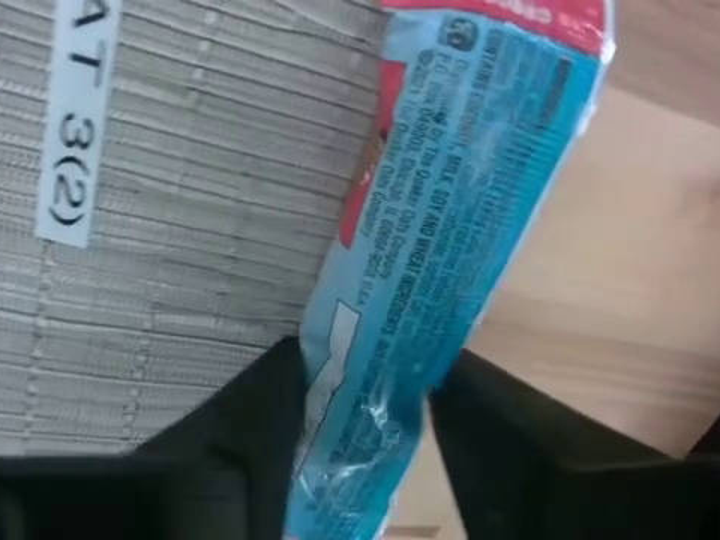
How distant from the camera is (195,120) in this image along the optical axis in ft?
0.29

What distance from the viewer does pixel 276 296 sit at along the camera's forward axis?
112 mm

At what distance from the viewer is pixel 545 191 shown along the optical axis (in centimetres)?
8.2

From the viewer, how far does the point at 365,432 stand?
9.4 centimetres

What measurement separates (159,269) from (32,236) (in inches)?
0.99

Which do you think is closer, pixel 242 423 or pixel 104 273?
pixel 242 423

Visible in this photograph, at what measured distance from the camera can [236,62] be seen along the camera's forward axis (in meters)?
0.09

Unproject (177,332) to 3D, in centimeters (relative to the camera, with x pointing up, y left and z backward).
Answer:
(-1.4, 4.2, -10.9)

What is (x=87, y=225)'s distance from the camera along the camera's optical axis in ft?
0.30

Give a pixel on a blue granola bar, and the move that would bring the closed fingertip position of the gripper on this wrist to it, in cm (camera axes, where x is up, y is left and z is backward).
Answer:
(434, 255), offset (2.1, -1.2, 2.6)

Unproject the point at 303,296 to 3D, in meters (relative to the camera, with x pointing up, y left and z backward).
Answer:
(-0.006, 0.013, -0.113)

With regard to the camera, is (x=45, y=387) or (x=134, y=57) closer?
(x=134, y=57)

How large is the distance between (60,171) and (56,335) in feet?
0.12

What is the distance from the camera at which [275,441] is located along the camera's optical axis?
7.5 cm

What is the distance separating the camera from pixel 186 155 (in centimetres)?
9.2

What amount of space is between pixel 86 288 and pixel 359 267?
59mm

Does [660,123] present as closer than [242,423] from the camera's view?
No

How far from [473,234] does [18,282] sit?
9.0cm
